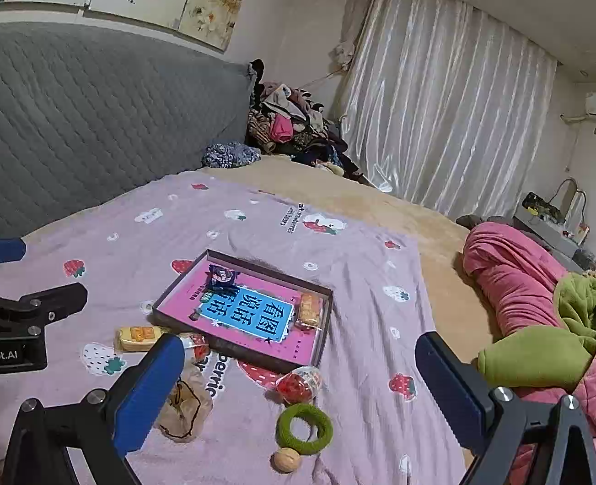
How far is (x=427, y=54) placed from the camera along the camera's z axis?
6.678 ft

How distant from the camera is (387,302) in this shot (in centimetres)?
65.1

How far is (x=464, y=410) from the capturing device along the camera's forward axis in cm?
6.4

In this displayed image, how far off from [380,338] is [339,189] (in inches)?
41.20

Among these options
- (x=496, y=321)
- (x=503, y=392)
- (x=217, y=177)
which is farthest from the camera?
(x=217, y=177)

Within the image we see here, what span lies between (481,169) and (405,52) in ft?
4.598

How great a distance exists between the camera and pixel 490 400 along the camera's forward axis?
0.060m

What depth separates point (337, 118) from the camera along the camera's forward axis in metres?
2.575

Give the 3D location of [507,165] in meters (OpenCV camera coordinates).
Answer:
(2.224, -0.855, 2.312)

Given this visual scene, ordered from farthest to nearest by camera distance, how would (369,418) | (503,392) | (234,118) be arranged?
(234,118)
(369,418)
(503,392)

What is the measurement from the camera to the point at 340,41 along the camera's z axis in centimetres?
227.6

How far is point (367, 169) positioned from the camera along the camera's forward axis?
2.514 metres

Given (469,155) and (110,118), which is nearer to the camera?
(110,118)

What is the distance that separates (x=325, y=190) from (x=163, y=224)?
0.871m

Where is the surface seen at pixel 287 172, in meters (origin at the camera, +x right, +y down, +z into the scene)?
(-0.059, -0.392, 1.544)

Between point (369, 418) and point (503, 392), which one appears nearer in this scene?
point (503, 392)

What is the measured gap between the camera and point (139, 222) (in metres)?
0.687

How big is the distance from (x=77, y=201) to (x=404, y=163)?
2.584 meters

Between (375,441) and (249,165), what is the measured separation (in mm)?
1446

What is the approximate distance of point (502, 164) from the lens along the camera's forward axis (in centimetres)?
232.2

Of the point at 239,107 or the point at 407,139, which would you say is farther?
the point at 407,139

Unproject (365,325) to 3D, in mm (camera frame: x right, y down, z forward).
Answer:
(143, 176, 570)

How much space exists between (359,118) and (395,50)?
2.664 feet
